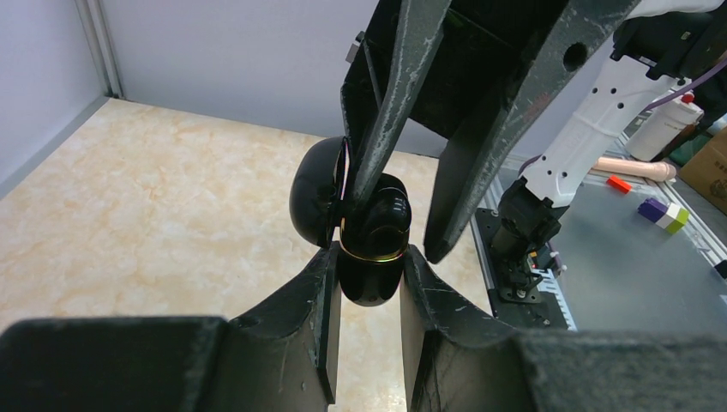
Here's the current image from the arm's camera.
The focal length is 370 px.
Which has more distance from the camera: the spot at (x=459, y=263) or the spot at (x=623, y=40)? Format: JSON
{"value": "spot at (x=459, y=263)"}
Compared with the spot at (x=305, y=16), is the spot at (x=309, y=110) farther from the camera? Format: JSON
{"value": true}
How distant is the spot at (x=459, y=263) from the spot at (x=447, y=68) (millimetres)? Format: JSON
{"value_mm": 483}
